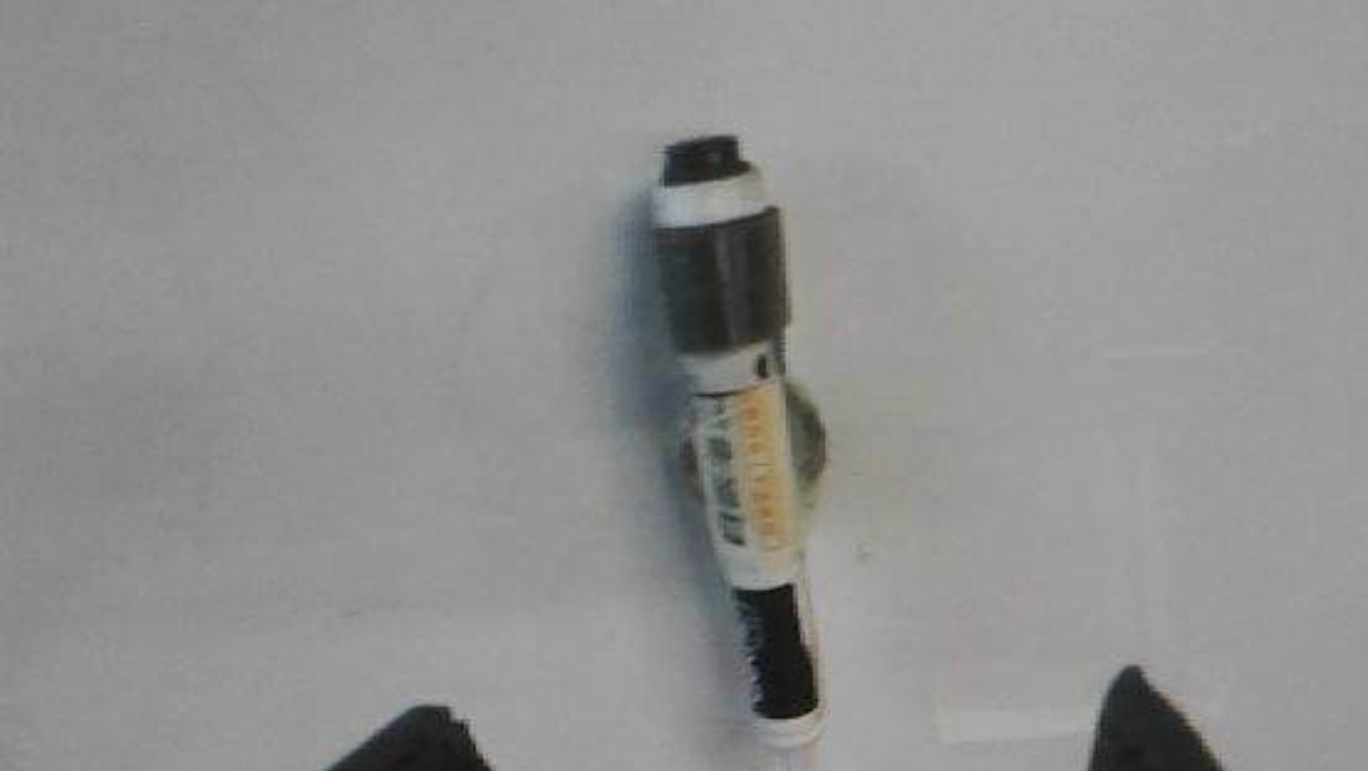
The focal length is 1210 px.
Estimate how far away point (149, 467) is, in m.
0.238
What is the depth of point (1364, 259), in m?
0.241
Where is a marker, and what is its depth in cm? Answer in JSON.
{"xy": [719, 226], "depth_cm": 20.1}
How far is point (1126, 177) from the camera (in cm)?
23.1
